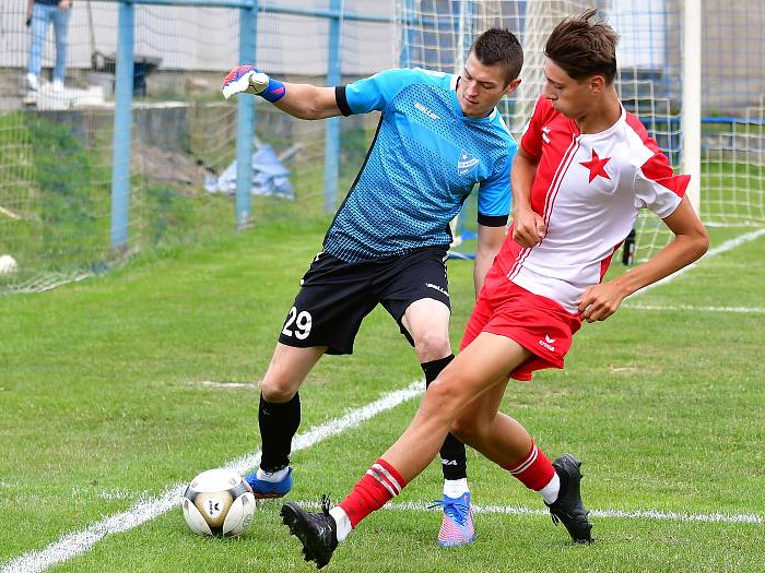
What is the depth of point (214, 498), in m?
10.238
